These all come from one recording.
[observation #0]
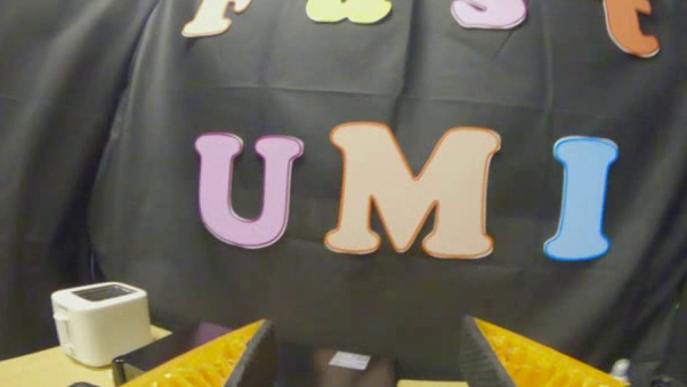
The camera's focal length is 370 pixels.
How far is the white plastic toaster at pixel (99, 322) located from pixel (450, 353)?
Approximately 73.8cm.
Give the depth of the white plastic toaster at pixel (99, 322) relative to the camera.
Approximately 58.5cm.
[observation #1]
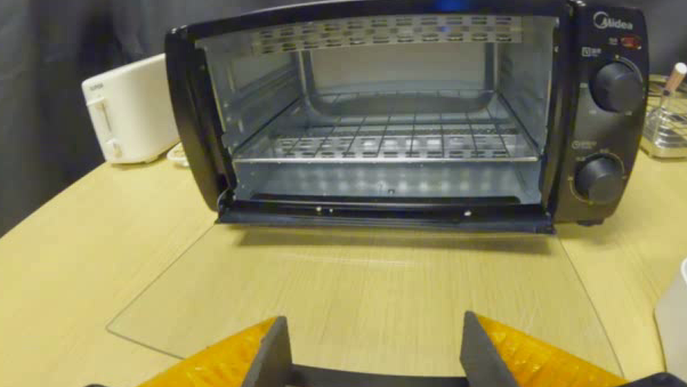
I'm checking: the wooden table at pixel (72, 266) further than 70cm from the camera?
No.
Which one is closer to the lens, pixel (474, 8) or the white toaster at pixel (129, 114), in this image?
Pixel (474, 8).
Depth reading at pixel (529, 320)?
Approximately 20.2cm.
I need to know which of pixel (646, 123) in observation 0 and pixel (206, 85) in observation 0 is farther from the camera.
Pixel (206, 85) in observation 0.
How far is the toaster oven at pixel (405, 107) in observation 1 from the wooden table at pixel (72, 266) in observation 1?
Approximately 44.0cm.
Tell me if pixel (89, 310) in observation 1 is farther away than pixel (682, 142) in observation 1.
No.
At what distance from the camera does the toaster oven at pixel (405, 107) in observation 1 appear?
Approximately 43.5cm.
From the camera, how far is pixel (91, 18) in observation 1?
Approximately 65.2cm.
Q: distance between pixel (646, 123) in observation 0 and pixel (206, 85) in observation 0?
Approximately 109.6cm.
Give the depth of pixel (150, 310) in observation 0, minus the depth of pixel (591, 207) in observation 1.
67.6cm.
